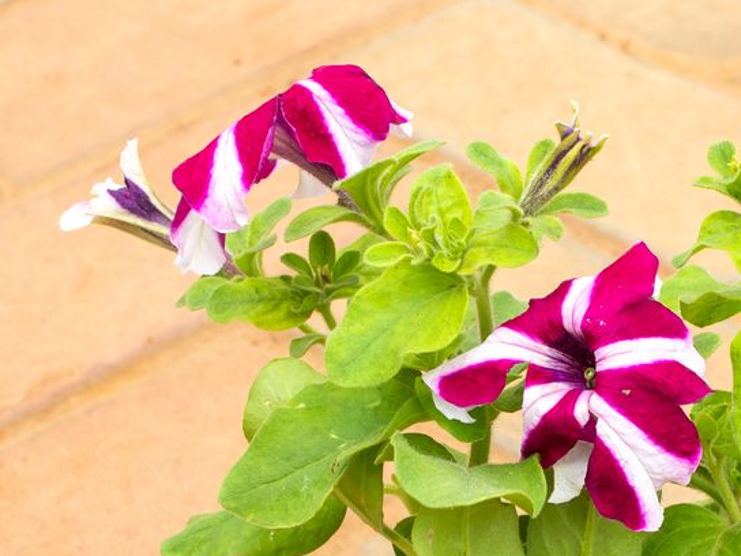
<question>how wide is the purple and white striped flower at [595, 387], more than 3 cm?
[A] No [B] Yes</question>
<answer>B</answer>
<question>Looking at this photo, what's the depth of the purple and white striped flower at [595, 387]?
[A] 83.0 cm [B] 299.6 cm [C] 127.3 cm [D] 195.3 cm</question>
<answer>A</answer>
